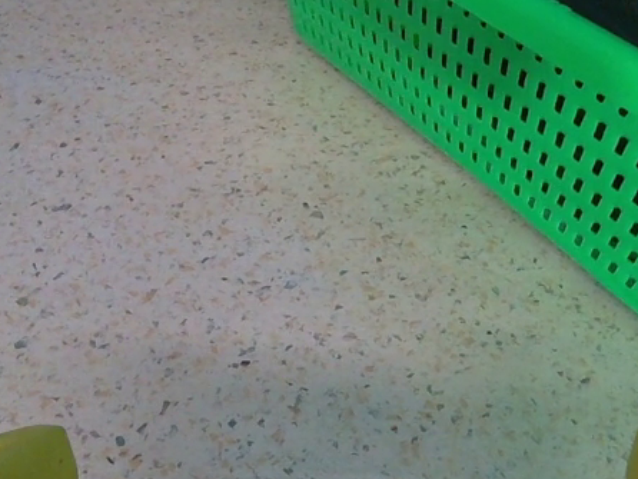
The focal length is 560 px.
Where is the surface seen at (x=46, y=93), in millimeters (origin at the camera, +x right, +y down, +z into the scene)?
(-130, -70, 272)

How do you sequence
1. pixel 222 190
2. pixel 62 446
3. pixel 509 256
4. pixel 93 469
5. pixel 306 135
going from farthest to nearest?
pixel 306 135 > pixel 222 190 > pixel 509 256 > pixel 93 469 > pixel 62 446

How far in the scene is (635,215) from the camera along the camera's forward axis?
16.1cm

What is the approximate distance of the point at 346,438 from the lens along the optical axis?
167mm

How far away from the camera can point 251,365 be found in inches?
7.20

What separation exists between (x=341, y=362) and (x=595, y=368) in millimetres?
85

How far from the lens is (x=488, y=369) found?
182 millimetres

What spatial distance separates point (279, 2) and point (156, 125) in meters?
0.123

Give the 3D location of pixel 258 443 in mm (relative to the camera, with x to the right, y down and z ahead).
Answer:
(-18, 61, 166)

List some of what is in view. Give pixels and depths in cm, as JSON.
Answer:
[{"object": "green basket", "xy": [525, 83], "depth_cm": 17.1}]

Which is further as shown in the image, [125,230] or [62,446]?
[125,230]

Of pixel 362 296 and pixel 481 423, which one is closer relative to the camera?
pixel 481 423

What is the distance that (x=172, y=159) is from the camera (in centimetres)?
24.4

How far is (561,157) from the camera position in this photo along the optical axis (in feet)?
0.572

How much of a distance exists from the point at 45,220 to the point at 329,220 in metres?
0.111

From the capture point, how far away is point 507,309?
0.645 feet

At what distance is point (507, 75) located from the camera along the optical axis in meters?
0.176

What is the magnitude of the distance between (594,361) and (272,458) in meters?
0.111
